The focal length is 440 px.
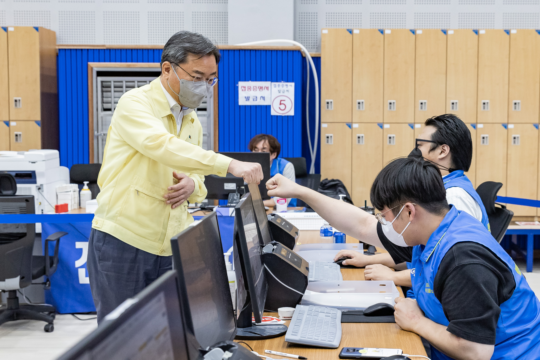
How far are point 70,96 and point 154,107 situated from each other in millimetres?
4254

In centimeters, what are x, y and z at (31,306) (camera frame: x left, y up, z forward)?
(183, -97, 339)

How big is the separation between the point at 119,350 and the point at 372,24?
6092 millimetres

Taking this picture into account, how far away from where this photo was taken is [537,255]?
5.51 metres

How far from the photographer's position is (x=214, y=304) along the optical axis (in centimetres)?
103

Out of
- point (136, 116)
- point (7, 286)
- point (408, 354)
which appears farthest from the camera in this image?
point (7, 286)

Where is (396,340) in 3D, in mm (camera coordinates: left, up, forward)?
(-382, -486, 1335)

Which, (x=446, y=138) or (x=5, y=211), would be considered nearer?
(x=446, y=138)

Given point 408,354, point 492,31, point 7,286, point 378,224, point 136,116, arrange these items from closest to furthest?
point 408,354 → point 136,116 → point 378,224 → point 7,286 → point 492,31

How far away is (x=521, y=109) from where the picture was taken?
5.23 meters

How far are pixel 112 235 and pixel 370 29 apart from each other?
4.50 meters

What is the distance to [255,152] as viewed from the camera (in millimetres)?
3332

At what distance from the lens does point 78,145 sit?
5367 millimetres

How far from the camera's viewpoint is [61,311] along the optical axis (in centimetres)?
350

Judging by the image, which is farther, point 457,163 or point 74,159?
point 74,159

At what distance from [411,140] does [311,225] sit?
2670 millimetres

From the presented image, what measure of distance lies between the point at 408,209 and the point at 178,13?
17.7 feet

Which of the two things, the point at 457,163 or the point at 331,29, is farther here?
the point at 331,29

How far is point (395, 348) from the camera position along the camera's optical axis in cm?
128

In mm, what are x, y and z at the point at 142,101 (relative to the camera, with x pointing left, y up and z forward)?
(466, 287, 1618)

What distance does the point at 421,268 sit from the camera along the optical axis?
4.72 ft

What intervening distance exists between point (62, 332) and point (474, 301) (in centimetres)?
297

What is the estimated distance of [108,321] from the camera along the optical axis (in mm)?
503
